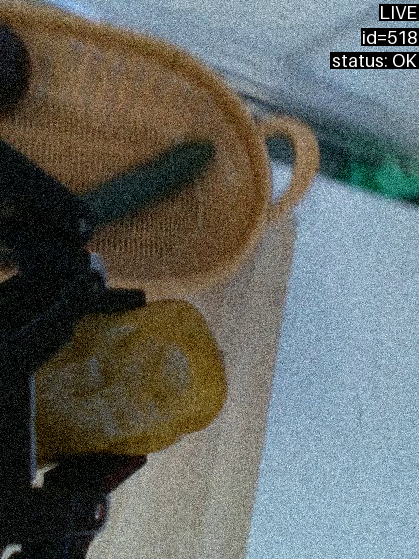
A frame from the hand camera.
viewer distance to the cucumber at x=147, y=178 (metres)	0.47
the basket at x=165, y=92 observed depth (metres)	0.54
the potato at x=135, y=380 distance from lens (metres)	0.15
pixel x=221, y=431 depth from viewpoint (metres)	0.47
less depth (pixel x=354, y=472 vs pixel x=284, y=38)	pixel x=354, y=472
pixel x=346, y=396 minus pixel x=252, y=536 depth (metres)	0.10
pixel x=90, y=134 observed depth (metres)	0.52
